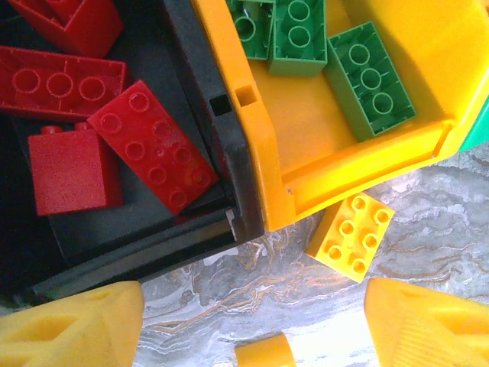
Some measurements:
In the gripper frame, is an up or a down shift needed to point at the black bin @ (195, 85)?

Go up.

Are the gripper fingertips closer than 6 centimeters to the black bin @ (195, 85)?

No

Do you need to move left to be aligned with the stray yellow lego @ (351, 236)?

No

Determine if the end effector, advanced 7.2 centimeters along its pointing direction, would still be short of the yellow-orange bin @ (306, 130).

Yes

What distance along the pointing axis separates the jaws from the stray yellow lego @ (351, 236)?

7.5 centimeters forward.

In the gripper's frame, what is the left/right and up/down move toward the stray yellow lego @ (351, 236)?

It's 5.7 centimeters right and 3.1 centimeters down.

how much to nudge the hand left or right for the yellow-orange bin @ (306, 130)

For the yellow-orange bin @ (306, 130): 3.4 centimeters right.

